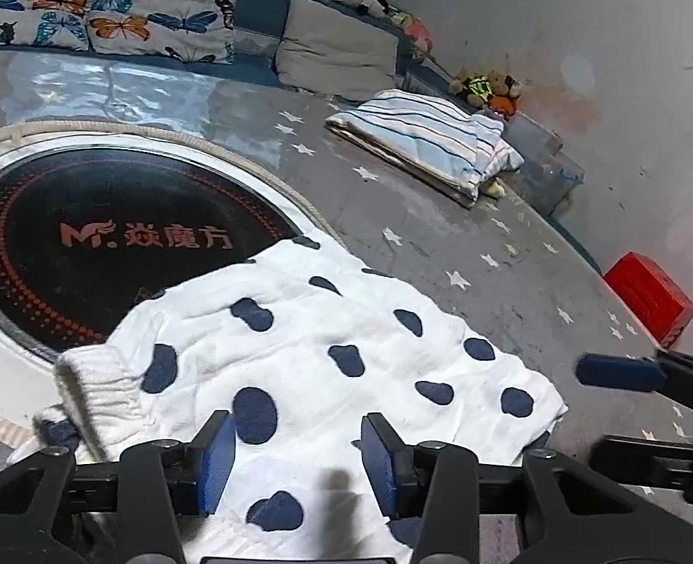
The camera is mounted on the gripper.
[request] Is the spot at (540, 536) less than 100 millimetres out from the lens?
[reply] Yes.
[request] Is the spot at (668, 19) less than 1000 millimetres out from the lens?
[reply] No.
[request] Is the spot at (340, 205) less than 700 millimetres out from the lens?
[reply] Yes.
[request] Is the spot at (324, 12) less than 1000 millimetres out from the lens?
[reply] No.
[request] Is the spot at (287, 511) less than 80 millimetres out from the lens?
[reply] No.
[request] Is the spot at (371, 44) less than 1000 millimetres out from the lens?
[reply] No.
